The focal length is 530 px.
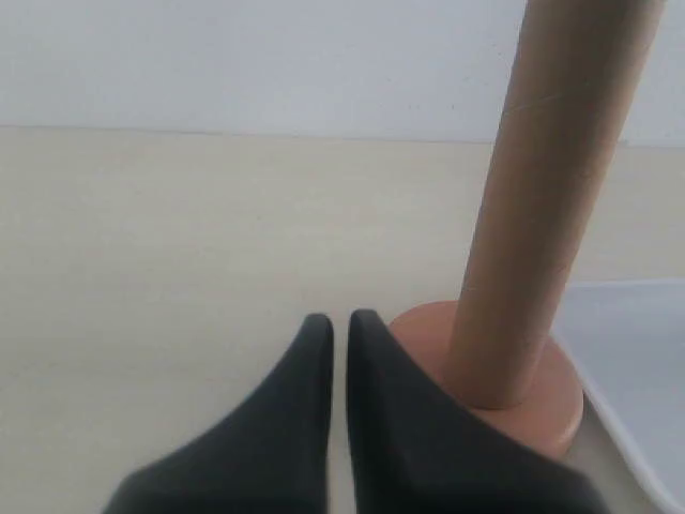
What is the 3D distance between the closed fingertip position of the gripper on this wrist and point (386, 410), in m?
0.045

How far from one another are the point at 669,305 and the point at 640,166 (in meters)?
0.280

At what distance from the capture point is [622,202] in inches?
22.37

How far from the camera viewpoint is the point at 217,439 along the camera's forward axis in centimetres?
6.7

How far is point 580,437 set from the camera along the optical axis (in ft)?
1.053

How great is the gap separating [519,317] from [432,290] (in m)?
0.172

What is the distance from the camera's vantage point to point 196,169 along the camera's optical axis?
617 mm

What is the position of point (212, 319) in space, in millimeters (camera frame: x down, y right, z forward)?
(66, -98, 402)

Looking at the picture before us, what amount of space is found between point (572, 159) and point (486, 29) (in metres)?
0.455

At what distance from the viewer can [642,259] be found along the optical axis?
1.577 feet

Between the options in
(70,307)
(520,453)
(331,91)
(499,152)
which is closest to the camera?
(520,453)

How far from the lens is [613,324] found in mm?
405

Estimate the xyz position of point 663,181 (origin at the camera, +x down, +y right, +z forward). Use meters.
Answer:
(-0.060, 0.373, 0.615)

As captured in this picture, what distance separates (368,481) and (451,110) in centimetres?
64.3

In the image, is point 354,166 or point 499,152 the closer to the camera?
point 499,152

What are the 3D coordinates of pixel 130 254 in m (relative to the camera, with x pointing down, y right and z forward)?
(0.019, -0.187, 0.470)

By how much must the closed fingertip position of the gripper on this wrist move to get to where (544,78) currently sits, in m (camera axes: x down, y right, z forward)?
(-0.093, 0.079, 0.091)

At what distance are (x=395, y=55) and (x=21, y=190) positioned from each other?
0.445m

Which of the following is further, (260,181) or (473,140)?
(473,140)

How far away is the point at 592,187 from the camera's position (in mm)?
230

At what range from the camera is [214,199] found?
1.829ft

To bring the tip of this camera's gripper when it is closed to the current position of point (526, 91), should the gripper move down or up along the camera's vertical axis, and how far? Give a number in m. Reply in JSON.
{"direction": "up", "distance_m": 0.090}

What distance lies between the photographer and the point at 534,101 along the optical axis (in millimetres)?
216

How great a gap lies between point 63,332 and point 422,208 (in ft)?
1.135

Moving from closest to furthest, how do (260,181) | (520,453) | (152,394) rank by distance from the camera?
(520,453) → (152,394) → (260,181)

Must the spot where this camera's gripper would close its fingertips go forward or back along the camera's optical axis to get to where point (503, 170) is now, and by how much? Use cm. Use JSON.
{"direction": "forward", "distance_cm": 11.7}

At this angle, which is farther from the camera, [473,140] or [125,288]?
[473,140]
